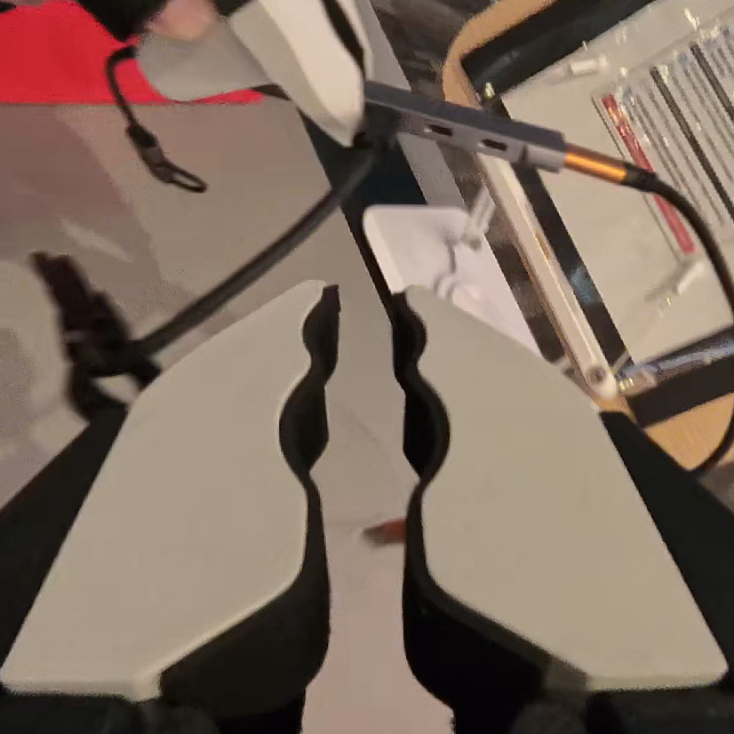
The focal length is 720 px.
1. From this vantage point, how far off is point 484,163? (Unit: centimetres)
Roughly 47 cm
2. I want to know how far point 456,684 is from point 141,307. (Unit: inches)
Roughly 15 in
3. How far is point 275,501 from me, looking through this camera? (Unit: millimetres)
Roughly 83 mm
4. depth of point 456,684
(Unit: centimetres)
Roughly 8 cm
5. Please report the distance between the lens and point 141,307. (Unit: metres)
Roughly 0.43 m
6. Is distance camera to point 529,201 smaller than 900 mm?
Yes
